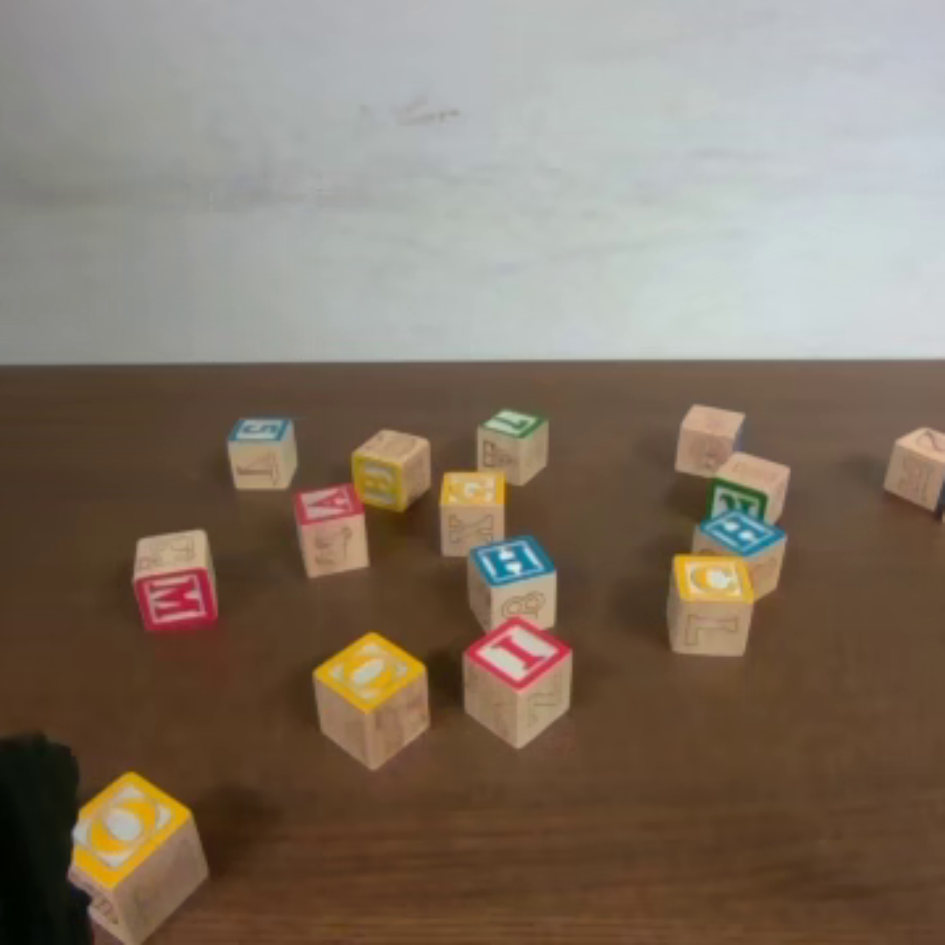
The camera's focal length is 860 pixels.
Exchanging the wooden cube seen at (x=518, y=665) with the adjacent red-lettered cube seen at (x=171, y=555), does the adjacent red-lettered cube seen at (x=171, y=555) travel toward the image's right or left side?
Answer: Right
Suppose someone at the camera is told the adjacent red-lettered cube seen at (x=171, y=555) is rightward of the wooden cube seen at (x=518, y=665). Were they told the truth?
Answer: No
